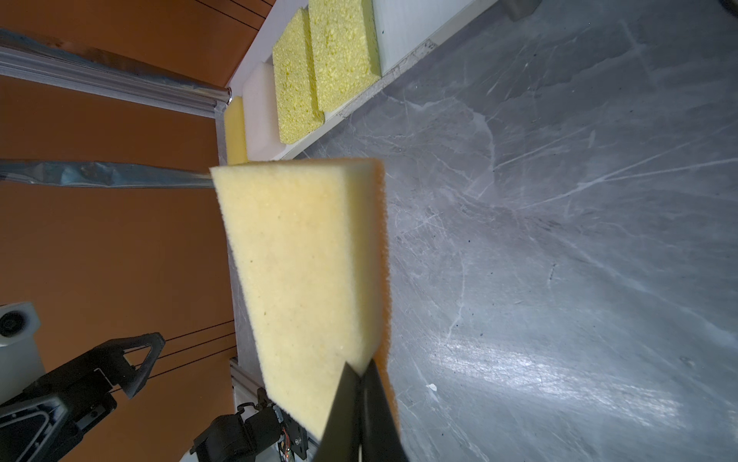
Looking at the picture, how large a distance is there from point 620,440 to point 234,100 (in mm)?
550

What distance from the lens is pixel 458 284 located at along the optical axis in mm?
258

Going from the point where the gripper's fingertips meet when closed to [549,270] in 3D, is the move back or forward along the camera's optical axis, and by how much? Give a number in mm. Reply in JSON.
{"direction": "forward", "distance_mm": 111}

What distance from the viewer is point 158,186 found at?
40.0 cm

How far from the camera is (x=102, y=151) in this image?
634mm

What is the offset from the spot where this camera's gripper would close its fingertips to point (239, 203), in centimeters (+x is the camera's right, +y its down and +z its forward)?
(-4.4, -5.7, 0.2)

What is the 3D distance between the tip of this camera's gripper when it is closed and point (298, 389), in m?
0.035

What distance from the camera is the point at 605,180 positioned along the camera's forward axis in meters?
0.179

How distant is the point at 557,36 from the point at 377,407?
0.856 ft

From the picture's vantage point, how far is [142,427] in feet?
2.104

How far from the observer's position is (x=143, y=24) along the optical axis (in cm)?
52.8

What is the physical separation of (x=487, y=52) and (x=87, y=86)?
2.904 ft

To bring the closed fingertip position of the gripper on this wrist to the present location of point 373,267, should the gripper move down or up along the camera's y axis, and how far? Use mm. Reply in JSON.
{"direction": "up", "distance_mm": 39}

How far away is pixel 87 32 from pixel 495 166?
807 mm

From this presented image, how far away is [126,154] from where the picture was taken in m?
0.664

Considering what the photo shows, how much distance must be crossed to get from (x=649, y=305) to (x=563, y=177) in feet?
0.306

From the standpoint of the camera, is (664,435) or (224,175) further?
(664,435)

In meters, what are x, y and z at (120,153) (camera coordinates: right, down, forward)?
(-0.610, -0.168, 0.657)

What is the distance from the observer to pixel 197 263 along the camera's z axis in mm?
741

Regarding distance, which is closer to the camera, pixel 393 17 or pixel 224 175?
pixel 224 175

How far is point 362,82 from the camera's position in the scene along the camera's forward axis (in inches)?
9.19

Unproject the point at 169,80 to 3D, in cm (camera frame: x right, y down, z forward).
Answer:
(-31.6, -22.3, 42.9)

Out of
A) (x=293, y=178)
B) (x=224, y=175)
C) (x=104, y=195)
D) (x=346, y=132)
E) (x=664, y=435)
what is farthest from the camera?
(x=104, y=195)

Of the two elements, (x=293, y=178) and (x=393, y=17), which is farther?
(x=393, y=17)

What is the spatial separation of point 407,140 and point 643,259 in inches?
8.36

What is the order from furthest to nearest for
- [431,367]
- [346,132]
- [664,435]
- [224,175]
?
[346,132], [431,367], [664,435], [224,175]

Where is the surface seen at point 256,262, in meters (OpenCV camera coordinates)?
(-0.041, 0.014, 0.102)
